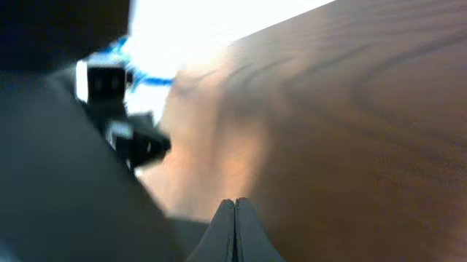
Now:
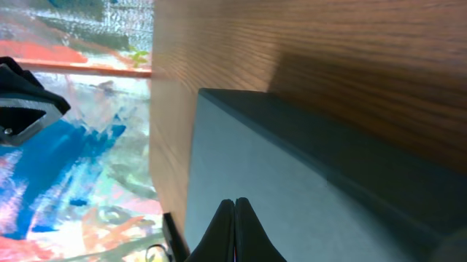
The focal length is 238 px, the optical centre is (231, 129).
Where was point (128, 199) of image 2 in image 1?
out of view
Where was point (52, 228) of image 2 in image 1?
out of view
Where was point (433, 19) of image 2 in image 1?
[345, 227]
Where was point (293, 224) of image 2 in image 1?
out of view
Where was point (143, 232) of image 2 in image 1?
out of view
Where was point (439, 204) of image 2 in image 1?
on the gripper
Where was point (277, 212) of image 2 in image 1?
out of view
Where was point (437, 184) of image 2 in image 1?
on the gripper
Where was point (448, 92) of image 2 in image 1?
out of view
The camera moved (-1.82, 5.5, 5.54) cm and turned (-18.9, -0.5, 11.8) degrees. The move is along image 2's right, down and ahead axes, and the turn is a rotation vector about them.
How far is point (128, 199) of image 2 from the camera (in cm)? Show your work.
Match in image 1: out of view, so can't triangulate
Depth by eye ≈ 108.6 cm
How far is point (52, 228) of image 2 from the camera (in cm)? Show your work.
Match in image 1: out of view, so can't triangulate
Depth by eye ≈ 101.2 cm
